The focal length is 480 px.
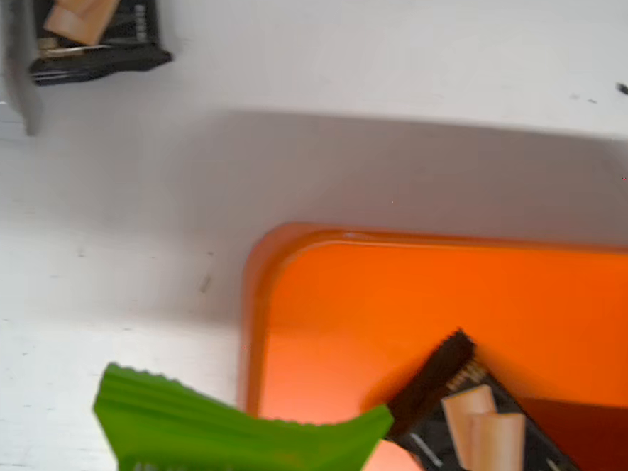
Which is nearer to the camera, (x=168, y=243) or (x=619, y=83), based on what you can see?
(x=168, y=243)

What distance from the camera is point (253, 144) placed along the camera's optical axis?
0.188 m

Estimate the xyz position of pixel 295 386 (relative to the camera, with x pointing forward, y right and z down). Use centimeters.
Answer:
(19.5, -0.9, 5.7)

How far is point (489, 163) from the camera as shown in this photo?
0.681ft

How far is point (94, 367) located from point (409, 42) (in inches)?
6.88

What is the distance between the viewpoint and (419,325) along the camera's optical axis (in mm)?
204

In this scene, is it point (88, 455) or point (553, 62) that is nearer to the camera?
point (88, 455)

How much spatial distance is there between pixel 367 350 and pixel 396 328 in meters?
0.015

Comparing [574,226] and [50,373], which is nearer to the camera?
[50,373]

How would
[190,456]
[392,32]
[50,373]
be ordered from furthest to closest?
[392,32], [50,373], [190,456]

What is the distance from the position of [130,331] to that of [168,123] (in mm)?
78

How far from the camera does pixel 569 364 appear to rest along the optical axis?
218 millimetres

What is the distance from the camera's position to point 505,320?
211 millimetres

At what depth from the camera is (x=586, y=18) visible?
0.212m

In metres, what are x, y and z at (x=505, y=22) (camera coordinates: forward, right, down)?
(0.206, 0.075, -0.080)

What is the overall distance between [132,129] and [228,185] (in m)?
0.043

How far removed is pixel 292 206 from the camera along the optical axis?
0.631 ft

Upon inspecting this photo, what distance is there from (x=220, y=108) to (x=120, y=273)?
7.3 centimetres

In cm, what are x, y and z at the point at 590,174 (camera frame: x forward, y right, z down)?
(21.6, 11.1, -2.3)

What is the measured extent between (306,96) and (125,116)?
0.071 meters

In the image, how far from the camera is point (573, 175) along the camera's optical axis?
215 mm

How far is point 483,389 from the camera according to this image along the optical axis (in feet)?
0.636

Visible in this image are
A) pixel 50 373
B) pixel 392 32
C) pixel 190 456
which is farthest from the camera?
pixel 392 32
